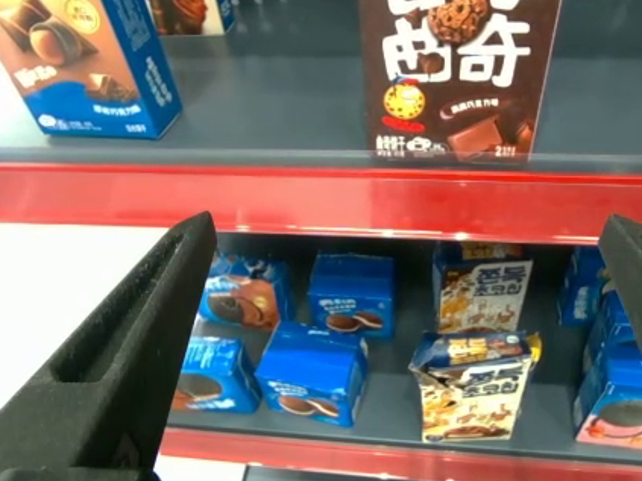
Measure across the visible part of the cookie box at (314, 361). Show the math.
Physical size: about 10.2 cm
Opposite edges: (302, 416), (321, 330)
Apparent size = sqrt((321 - 302)^2 + (416 - 330)^2) = 88 px
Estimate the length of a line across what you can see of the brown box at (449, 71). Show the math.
Physical size: about 8.7 cm
Opposite edges: (365, 71), (545, 71)
Apparent size = 545 - 365 = 180 px
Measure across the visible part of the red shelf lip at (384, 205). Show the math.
Physical size: about 4.0 cm
Opposite edges: (384, 235), (386, 169)
Apparent size = sqrt((386 - 384)^2 + (235 - 169)^2) = 66 px
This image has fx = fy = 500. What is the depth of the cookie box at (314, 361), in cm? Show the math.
Distance = focal length * physical size / apparent size = 500 * 10.2 / 88 = 58.0 cm
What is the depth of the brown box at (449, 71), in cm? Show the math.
Distance = focal length * physical size / apparent size = 500 * 8.7 / 180 = 24.2 cm
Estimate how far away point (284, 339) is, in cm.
56.9
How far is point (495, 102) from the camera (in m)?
0.251
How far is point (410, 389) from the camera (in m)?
0.607
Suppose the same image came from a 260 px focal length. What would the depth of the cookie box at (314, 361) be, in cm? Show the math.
Distance = focal length * physical size / apparent size = 260 * 10.2 / 88 = 30.1 cm
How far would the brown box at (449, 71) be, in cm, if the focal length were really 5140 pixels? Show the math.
Distance = focal length * physical size / apparent size = 5140 * 8.7 / 180 = 248.4 cm
